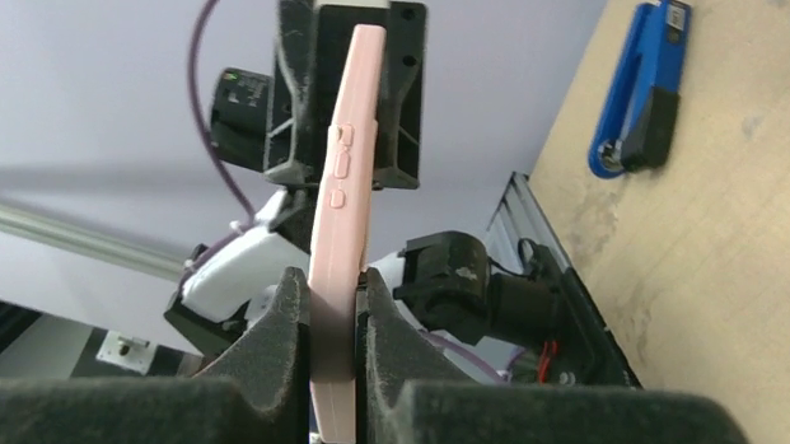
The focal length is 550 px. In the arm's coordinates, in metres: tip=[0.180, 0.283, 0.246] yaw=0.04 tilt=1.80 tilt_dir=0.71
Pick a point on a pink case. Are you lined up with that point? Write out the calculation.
Pink case: at (344, 210)
Spot straight below the gripper: right of the image
Error right in the image ≈ 0.018 m, ignoring height (the point only appears left of the landing spot because of the viewpoint)
Error up in the image ≈ -0.012 m
Image right, in the arm's axes = (cos(yaw), sin(yaw)) = (cos(0.04), sin(0.04)) = (0.999, 0.040)
Image up, in the arm's axes = (-sin(yaw), cos(yaw)) = (-0.040, 0.999)
Move = error right × image right + error up × image up = 0.018 × (0.999, 0.040) + (-0.012) × (-0.040, 0.999) = (0.018, -0.011) m
New position = tip + move = (0.180, 0.283) + (0.018, -0.011) = (0.198, 0.272) m
Length of the move = √(0.018² + (-0.011)²) = 0.021 m
Lined up (within 0.02 m)? 0.021 ≥ 0.02, so no
